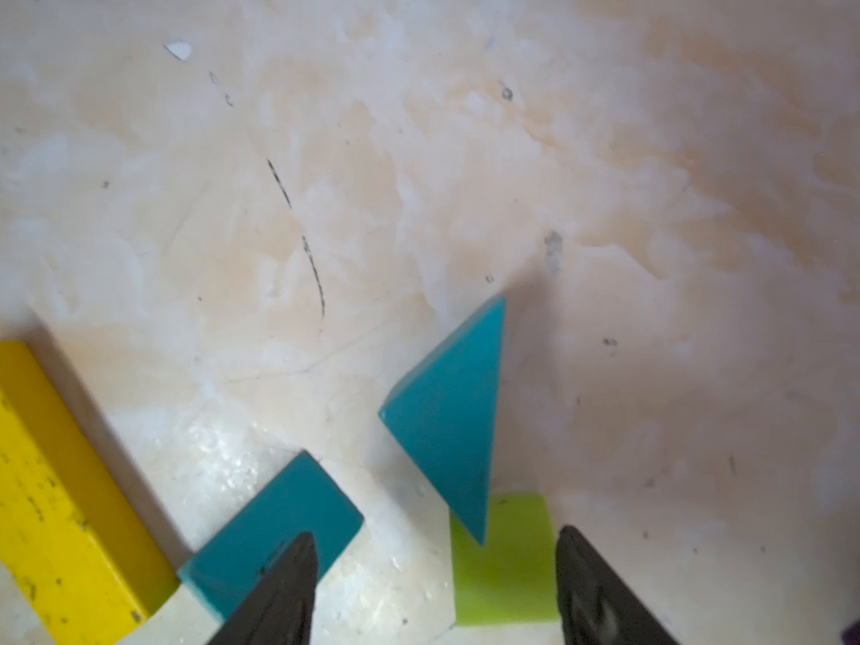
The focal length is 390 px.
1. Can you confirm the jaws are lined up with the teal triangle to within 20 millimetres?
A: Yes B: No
B
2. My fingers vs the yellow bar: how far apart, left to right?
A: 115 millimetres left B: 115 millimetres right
A
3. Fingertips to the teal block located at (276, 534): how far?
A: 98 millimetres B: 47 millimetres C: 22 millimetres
B
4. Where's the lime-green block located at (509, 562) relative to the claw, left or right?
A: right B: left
A
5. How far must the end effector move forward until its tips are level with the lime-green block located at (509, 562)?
7 millimetres
